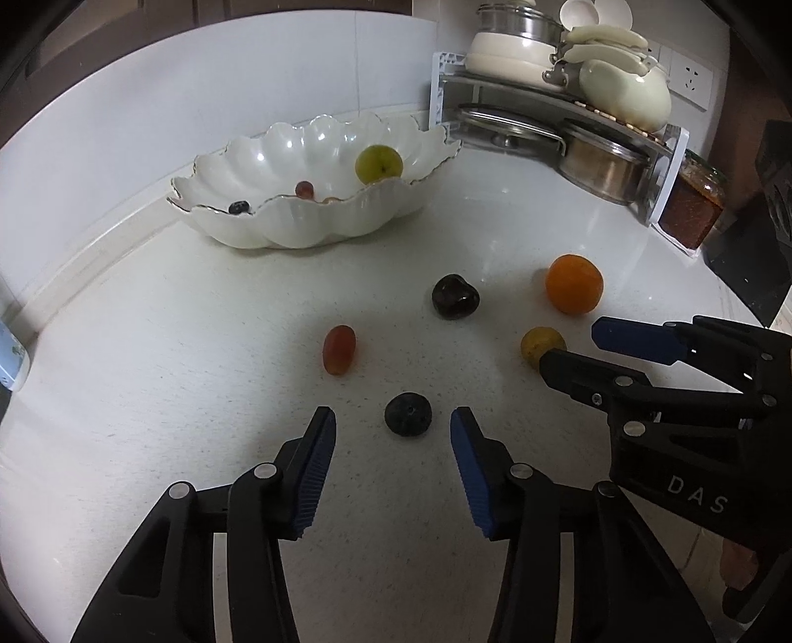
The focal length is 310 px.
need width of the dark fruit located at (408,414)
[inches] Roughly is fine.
1 inch
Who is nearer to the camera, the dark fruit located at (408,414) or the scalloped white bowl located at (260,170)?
The dark fruit
